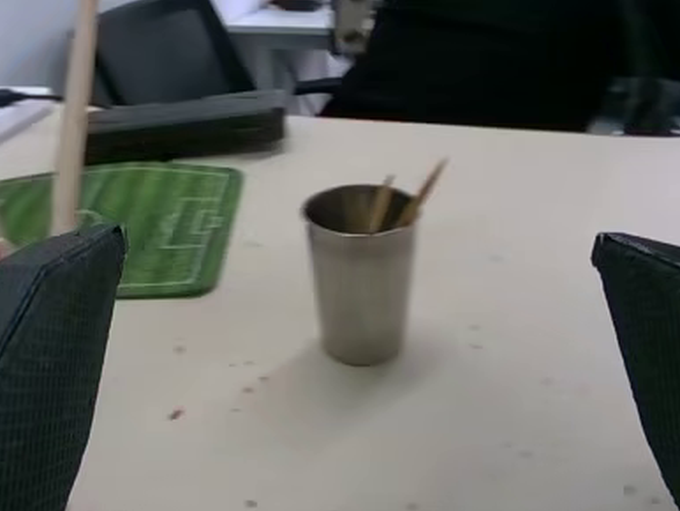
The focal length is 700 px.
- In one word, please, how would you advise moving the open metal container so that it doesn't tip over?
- Gently
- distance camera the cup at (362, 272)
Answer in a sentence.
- Seen from the camera, the cup at (362, 272) lies at a depth of 0.356 metres.
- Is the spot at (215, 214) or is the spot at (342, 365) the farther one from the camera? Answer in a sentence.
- Of the pair the spot at (215, 214) and the spot at (342, 365), the one farther out is the spot at (215, 214).
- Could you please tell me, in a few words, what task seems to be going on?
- Putting wooden sticks into a cup
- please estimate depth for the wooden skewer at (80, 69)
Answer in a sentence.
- From the viewpoint of this photo, the wooden skewer at (80, 69) is 0.180 metres away.
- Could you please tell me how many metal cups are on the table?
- There is one metal cup on the table.
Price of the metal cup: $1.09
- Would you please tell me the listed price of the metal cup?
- The metal cup is listed at $1.09.
